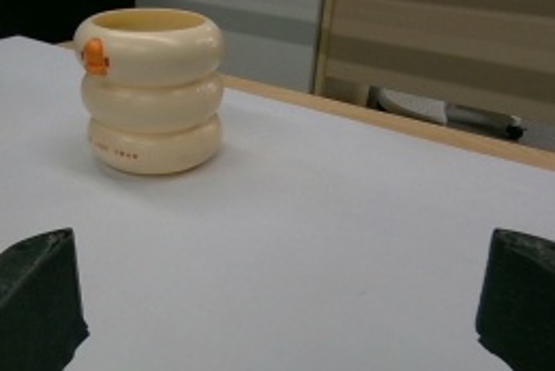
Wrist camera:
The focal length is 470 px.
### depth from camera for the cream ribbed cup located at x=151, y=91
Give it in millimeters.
303

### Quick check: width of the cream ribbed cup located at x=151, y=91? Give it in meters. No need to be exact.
0.10

